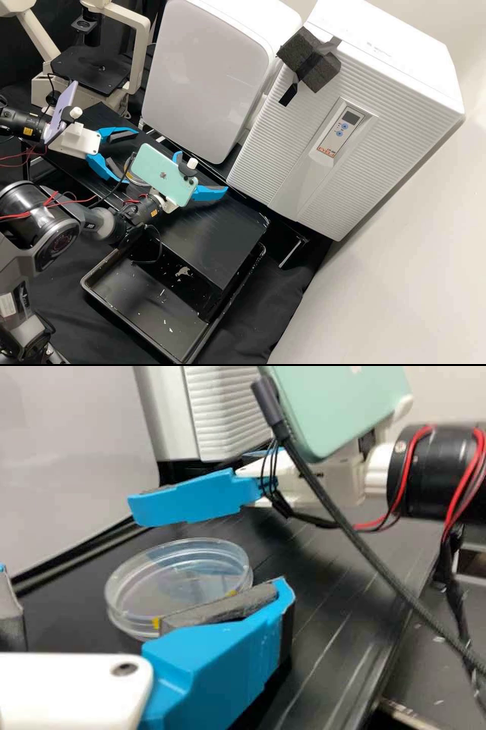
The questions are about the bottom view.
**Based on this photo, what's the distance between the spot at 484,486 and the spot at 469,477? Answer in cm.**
About 0.9 centimeters.

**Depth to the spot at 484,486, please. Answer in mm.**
188 millimeters or so.

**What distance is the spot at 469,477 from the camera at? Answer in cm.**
The spot at 469,477 sits about 19.0 centimeters away.

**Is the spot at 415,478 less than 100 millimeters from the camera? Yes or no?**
no

